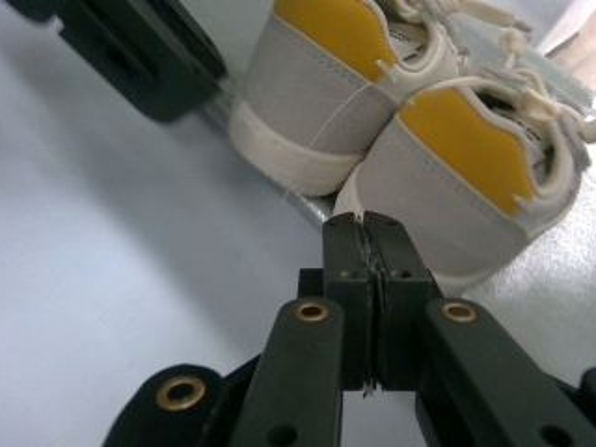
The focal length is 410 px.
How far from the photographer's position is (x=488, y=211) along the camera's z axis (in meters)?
0.118

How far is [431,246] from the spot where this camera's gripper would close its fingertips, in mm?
24

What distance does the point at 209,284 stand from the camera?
14.4 centimetres

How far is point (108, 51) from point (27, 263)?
7.1 cm

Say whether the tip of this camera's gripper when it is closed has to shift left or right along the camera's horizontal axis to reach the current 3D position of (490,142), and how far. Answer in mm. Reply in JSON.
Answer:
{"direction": "right", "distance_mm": 29}

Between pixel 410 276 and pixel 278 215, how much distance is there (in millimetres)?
96

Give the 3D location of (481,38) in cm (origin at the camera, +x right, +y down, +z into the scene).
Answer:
(13.8, -13.9, 29.3)

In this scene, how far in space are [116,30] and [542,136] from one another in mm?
123

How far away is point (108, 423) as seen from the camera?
11.5 cm

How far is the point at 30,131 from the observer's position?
16.2 centimetres

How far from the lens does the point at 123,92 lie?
0.133 meters

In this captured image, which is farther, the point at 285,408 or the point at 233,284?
the point at 233,284

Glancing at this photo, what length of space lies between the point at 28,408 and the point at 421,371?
0.105 metres

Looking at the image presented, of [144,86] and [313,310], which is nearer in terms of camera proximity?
[313,310]

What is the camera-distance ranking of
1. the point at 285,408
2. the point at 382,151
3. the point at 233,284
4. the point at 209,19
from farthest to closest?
the point at 209,19, the point at 233,284, the point at 382,151, the point at 285,408

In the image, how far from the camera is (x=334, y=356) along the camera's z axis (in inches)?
2.30

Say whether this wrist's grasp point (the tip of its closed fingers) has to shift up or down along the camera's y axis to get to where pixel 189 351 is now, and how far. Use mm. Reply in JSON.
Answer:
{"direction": "down", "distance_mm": 34}

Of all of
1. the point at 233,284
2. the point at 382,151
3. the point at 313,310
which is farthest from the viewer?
the point at 233,284

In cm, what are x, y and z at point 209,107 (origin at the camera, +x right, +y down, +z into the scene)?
(-4.0, -5.3, 18.8)

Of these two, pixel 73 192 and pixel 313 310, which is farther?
pixel 73 192

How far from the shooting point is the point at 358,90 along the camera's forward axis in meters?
0.130

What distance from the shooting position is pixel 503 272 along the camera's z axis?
17.5 centimetres

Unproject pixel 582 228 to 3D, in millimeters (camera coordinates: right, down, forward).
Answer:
(150, 3, 204)

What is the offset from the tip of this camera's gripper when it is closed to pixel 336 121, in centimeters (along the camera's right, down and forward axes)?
(-0.3, -4.1, 2.6)

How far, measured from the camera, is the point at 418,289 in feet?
0.246

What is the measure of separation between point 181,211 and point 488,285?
0.428ft
